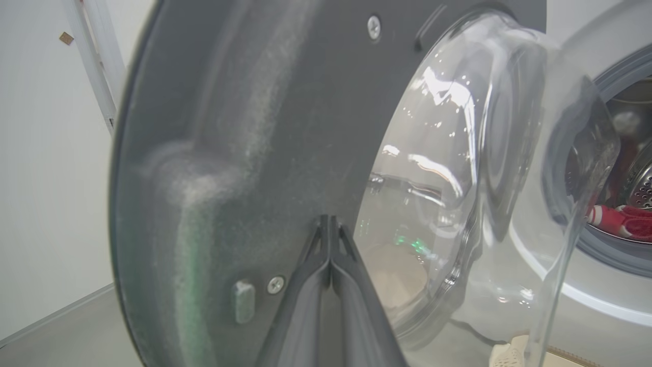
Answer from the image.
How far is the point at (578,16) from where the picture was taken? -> ~26.9 cm
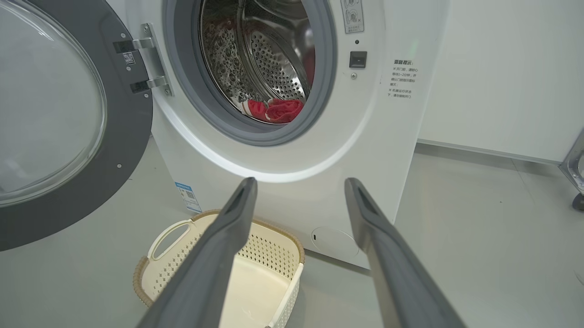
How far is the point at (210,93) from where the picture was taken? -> ~47.8 cm
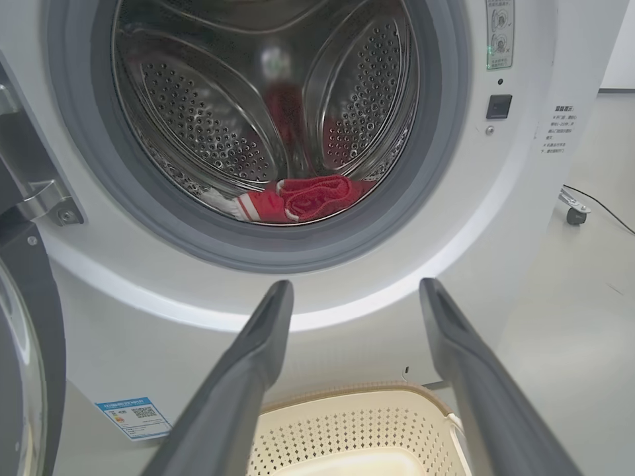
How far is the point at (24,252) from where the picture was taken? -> ~23.3 cm
